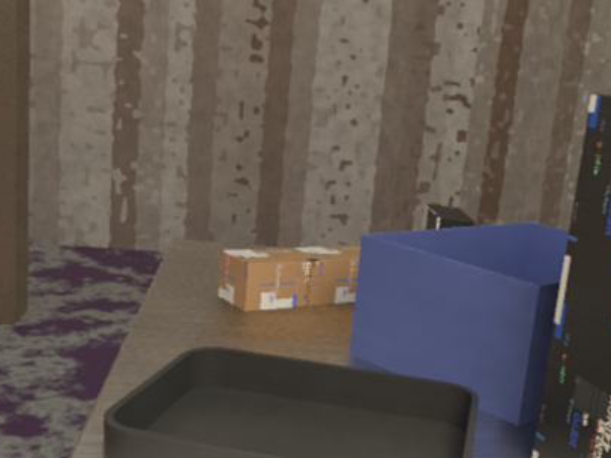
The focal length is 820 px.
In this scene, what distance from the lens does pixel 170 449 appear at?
36.3 centimetres

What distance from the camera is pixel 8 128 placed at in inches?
95.07

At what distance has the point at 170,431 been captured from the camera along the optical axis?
0.423 meters

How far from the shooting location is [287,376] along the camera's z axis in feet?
1.560

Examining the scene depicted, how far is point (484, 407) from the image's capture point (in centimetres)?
48.5

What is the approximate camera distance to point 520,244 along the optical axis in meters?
0.682

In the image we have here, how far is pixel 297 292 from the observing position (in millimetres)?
677

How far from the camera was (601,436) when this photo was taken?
14.18 inches

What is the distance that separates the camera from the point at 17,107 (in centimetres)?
241.6
